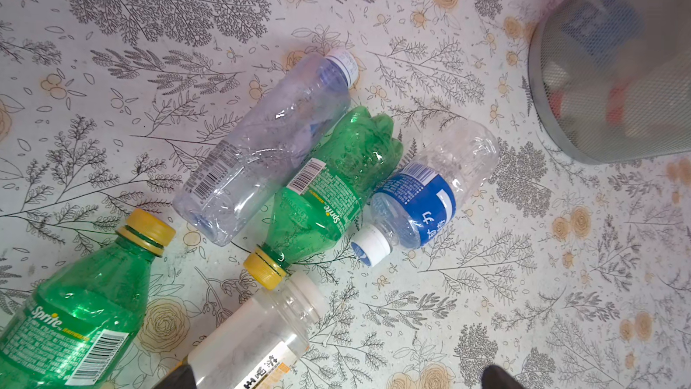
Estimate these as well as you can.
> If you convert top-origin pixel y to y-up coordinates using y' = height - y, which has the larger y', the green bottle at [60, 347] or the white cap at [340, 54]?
The white cap.
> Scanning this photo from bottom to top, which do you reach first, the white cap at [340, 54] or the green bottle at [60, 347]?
The green bottle.
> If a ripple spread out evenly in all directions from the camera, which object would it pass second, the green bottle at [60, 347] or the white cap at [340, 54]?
The white cap.
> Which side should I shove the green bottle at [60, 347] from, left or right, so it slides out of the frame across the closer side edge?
Right.
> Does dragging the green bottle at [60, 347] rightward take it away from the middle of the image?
No.
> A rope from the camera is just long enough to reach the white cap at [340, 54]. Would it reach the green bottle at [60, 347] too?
Yes.
